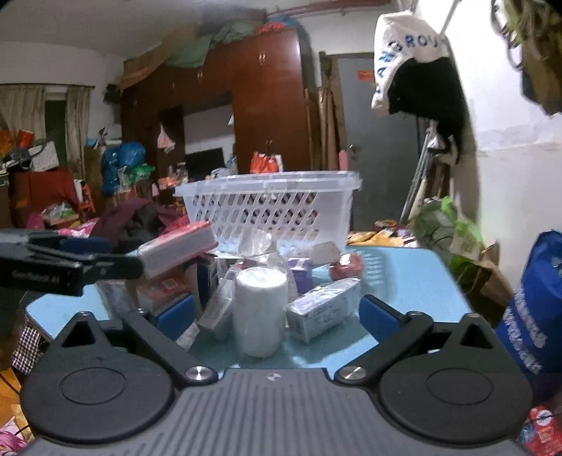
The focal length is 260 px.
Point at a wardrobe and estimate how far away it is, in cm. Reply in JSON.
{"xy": [267, 105], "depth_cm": 236.0}
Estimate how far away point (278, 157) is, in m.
2.42
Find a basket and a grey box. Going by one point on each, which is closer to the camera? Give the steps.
Basket: at (270, 207), depth ≈ 34.6 cm
Grey box: at (323, 307), depth ≈ 21.3 cm
Compare the depths: 21.3 < 34.6
Answer: grey box
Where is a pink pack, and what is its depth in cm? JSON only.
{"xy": [177, 247], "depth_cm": 21.4}
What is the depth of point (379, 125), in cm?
233.8
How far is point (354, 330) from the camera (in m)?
0.23
